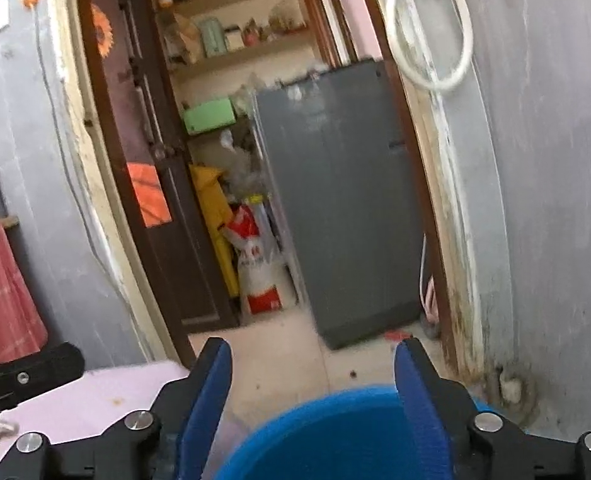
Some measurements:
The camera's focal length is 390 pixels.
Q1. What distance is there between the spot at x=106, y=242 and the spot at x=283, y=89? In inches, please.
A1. 25.2

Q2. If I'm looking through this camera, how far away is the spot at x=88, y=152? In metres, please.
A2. 0.725

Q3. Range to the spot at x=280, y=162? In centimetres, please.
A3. 110.0

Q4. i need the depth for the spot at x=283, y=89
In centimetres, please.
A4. 105.5

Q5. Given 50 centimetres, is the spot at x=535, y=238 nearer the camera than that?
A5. nope

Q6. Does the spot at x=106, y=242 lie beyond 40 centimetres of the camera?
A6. yep

